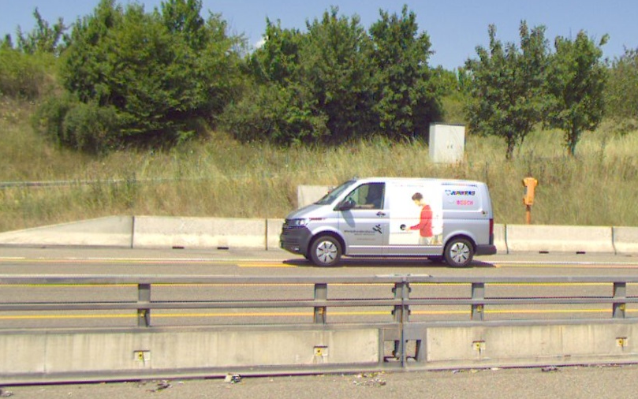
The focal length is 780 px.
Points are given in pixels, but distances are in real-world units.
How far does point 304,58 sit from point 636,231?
2419 cm

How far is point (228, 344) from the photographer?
6.66m

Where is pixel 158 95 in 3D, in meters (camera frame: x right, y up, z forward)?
(-7.92, 4.98, 39.53)

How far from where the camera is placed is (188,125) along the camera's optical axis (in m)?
41.8

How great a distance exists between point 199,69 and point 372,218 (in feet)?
89.4

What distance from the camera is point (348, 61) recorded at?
154 feet

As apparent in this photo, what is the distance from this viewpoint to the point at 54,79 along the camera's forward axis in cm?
3902

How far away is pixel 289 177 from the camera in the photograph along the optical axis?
26435 mm

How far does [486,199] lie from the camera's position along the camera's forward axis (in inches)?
681

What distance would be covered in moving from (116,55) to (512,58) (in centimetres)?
2027

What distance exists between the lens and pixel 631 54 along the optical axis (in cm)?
3424

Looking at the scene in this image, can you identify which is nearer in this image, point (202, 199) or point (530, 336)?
point (530, 336)

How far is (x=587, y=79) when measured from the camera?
1197 inches

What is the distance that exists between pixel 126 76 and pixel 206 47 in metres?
4.87

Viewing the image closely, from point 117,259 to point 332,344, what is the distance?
1120cm

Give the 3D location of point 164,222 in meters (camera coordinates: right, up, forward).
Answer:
(-4.09, -0.61, 21.11)

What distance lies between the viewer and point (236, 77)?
45893 millimetres

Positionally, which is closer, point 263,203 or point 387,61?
point 263,203

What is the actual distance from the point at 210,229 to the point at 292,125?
905 inches

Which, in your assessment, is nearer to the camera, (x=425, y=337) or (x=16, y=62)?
(x=425, y=337)

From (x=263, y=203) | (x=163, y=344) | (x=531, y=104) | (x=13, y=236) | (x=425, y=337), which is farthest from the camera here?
(x=531, y=104)

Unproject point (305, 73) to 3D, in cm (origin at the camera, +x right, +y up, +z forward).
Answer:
(-71, 673, 4365)

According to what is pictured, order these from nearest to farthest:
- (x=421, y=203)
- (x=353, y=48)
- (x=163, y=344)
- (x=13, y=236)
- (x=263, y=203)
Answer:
(x=163, y=344) < (x=421, y=203) < (x=13, y=236) < (x=263, y=203) < (x=353, y=48)
